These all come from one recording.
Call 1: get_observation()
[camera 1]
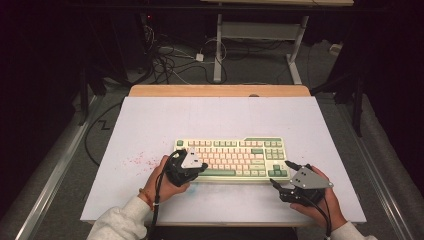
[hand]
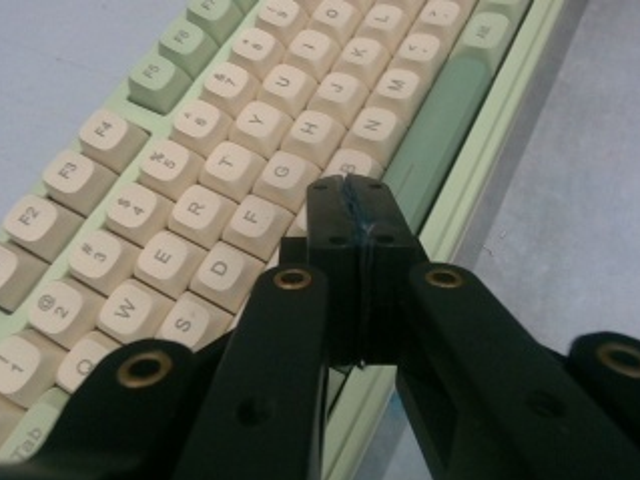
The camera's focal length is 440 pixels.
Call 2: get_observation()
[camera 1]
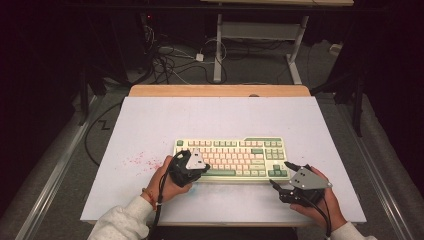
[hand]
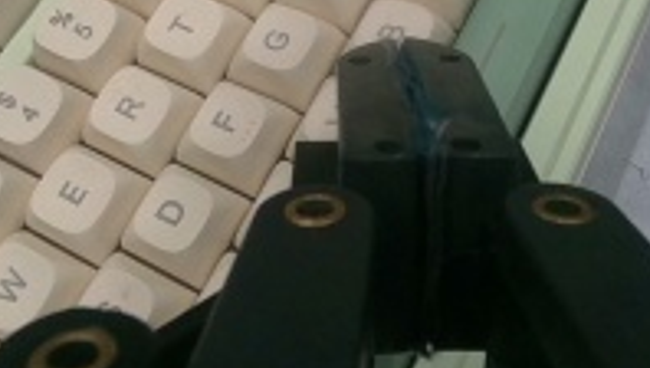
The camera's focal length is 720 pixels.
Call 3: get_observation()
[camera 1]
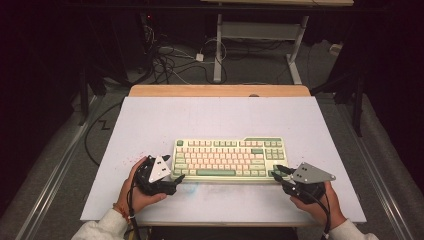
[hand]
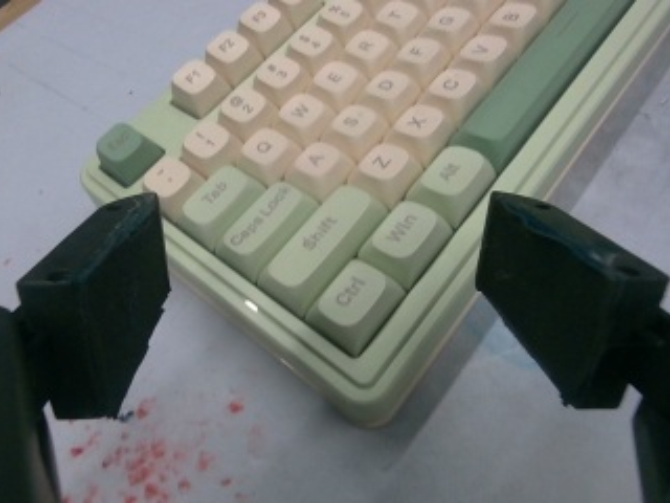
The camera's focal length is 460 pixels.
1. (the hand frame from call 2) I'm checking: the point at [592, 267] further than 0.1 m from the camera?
no
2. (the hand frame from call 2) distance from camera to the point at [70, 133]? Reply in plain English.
Maybe 0.137 m.
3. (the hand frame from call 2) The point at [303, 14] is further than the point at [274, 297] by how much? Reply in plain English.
The point at [303, 14] is farther by 0.068 m.
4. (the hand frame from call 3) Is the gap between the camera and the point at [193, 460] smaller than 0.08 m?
no
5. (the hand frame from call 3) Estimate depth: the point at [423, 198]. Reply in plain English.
About 0.133 m from the camera.
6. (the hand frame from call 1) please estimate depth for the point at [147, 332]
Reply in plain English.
It's about 0.128 m away.
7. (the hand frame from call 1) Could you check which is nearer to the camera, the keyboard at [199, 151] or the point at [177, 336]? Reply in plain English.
The point at [177, 336] is closer to the camera.
